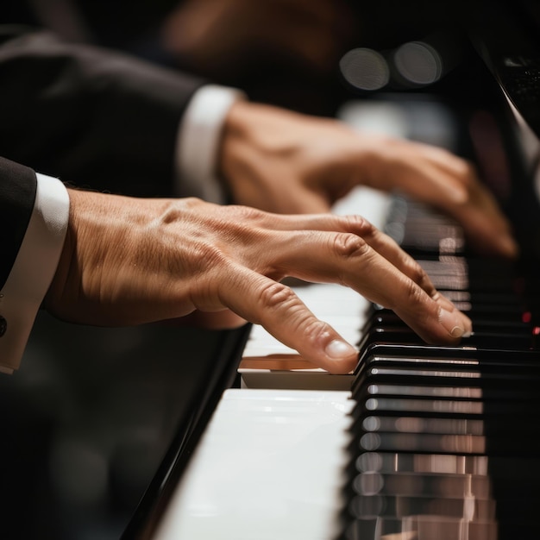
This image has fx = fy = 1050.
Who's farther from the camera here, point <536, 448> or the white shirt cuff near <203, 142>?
Depth comparison of point <536, 448> and the white shirt cuff near <203, 142>: the farther is the white shirt cuff near <203, 142>.
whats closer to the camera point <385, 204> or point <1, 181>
Comparing point <385, 204> and point <1, 181>, the smaller distance from the camera belongs to point <1, 181>.
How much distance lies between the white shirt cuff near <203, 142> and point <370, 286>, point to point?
The segment joining the white shirt cuff near <203, 142> and point <370, 286> has a length of 10.0 inches.
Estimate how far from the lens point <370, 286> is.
Seen from the camera, point <370, 286> lies at a depth of 14.6 inches.
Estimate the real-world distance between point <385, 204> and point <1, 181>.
A string stretched from point <385, 204> to point <1, 181> would measure 9.1 inches.
